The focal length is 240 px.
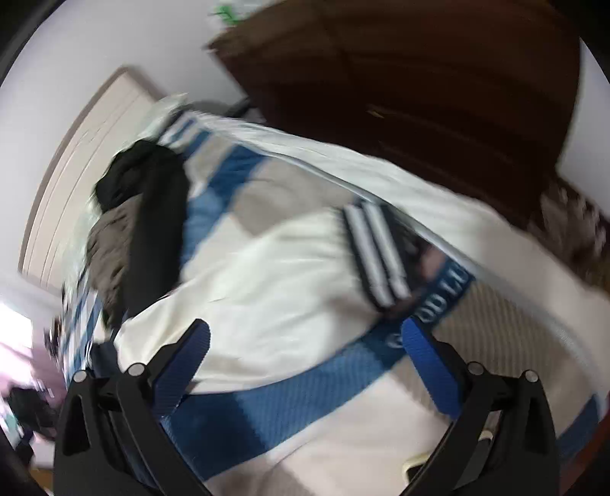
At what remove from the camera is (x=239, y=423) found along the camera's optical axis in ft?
0.56

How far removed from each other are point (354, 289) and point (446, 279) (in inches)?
2.88

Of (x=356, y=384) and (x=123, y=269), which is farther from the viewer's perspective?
(x=123, y=269)

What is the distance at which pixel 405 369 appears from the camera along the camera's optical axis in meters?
0.14

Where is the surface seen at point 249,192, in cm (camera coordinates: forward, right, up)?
(30.8, -7.6, 8.4)

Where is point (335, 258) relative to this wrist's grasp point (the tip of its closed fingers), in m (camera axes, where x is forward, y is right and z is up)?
(0.047, 0.022, 0.033)

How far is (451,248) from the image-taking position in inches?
6.24

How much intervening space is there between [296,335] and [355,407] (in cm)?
7.2

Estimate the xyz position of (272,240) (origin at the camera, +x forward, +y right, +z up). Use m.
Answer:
(0.206, -0.029, 0.012)

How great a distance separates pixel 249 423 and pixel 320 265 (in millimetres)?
159

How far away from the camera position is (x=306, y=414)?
15.2cm

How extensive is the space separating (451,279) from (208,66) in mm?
1849

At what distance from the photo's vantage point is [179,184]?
428 millimetres

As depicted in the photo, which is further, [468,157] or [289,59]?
[289,59]

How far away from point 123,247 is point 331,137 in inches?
30.36

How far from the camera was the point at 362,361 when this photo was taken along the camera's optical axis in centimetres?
15.3

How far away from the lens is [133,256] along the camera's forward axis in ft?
1.18

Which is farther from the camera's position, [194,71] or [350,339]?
[194,71]

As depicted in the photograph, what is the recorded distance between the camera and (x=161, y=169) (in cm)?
44.1

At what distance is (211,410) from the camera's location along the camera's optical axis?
0.19 metres

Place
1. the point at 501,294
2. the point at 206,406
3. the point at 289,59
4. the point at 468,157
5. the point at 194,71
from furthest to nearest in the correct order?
the point at 194,71 > the point at 289,59 > the point at 468,157 > the point at 206,406 > the point at 501,294

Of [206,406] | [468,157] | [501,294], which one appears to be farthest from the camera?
[468,157]

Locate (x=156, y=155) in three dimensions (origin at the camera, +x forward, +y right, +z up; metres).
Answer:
(0.468, -0.378, 0.249)

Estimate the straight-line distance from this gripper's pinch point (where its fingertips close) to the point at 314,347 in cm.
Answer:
5.0

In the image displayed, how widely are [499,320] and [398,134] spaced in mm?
548

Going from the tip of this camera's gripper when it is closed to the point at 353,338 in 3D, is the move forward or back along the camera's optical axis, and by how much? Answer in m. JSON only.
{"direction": "forward", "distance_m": 0.034}

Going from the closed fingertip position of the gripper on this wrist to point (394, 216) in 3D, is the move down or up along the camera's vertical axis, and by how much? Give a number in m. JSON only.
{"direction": "up", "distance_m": 0.064}
